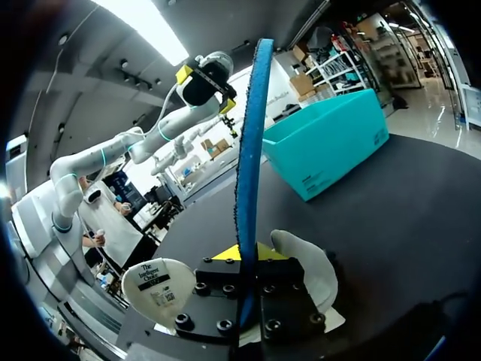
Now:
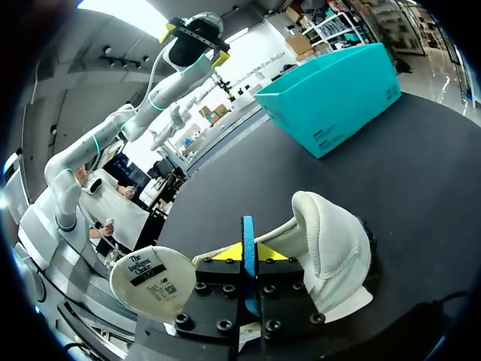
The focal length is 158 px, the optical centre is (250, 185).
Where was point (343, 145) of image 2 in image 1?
[329, 189]
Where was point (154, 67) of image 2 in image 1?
[167, 97]
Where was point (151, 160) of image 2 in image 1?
[149, 184]
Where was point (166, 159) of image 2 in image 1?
[165, 186]
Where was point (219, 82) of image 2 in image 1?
[224, 118]
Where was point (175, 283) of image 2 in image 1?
[175, 291]
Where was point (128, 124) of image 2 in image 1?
[136, 147]
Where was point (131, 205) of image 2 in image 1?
[126, 223]
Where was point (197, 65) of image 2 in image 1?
[206, 106]
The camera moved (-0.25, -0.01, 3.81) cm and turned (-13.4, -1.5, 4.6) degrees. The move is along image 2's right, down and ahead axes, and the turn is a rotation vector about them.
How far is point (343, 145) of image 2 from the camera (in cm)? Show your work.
Match in image 1: (329, 189)
Lens distortion: too large to triangulate
Estimated depth ~ 25.3 cm
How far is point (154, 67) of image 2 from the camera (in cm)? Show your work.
Match in image 1: (167, 97)
Lens distortion: too large to triangulate
Estimated depth ~ 30.9 cm
